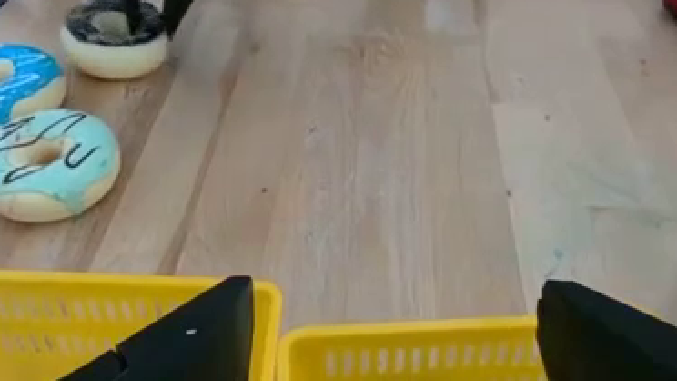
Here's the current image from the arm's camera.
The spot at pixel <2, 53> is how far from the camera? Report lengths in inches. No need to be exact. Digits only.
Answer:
16
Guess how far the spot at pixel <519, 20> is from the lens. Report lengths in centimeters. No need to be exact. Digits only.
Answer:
51
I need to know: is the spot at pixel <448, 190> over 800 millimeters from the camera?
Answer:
No
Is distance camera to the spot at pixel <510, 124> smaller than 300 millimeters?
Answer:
No
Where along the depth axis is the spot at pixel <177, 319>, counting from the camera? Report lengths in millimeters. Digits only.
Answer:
84
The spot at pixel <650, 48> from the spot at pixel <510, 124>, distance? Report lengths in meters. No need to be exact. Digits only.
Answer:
0.17
